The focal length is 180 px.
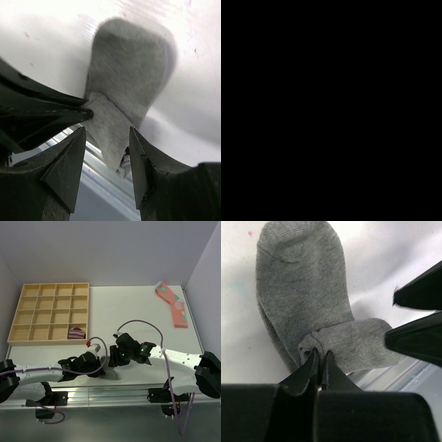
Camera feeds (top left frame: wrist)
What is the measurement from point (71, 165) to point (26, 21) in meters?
0.219

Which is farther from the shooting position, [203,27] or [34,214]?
[203,27]

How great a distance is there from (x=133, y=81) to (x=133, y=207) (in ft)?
0.633

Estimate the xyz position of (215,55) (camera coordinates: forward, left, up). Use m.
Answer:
(0.147, -0.087, 0.045)

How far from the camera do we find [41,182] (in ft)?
0.203

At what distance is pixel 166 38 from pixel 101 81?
0.085 m

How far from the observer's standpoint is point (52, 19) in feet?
0.707

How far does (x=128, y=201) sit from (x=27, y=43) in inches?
10.75

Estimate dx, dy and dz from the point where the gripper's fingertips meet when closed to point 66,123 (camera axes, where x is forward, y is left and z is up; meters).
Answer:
(0.043, 0.044, 0.004)

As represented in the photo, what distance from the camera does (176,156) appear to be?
0.203m

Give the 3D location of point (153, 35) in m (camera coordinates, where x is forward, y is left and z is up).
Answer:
(0.165, -0.039, 0.070)

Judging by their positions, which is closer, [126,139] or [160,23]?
[160,23]

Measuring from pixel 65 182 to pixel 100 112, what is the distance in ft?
0.379

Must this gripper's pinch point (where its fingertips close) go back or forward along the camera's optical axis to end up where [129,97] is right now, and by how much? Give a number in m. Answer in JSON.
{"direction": "forward", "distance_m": 0.053}

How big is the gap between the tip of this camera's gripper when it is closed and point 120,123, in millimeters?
55

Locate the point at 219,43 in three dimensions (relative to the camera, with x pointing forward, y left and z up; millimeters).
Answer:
(143, -88, 54)

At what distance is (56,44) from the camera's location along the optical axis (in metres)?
0.228

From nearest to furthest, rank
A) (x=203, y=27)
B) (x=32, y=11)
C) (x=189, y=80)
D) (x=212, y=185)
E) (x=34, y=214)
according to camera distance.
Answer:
(x=212, y=185) < (x=34, y=214) < (x=203, y=27) < (x=189, y=80) < (x=32, y=11)

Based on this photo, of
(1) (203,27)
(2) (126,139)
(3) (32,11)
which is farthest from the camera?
(3) (32,11)

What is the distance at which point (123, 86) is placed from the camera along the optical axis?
0.199 metres

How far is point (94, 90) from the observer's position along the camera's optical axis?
219 millimetres

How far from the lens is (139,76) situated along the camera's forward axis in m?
0.186

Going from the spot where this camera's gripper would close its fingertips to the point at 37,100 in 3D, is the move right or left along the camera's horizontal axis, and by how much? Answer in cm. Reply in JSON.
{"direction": "left", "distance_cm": 5.9}

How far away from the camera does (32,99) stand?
15.1 cm

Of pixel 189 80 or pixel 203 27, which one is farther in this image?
pixel 189 80

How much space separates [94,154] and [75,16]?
0.183 m

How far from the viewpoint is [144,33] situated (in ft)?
0.551
